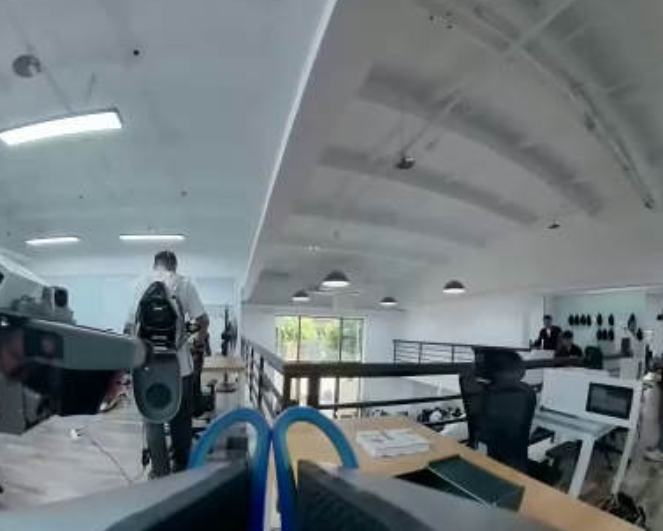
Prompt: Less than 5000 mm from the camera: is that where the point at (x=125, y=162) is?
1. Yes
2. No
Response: 1

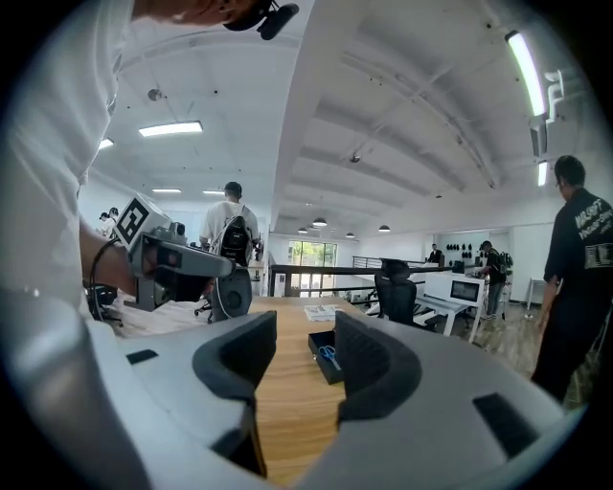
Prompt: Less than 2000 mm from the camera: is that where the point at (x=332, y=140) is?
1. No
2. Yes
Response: 1

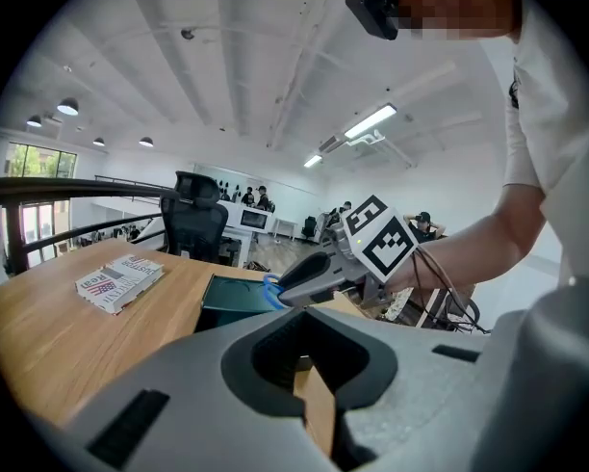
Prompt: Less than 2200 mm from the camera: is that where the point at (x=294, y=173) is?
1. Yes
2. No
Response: 2

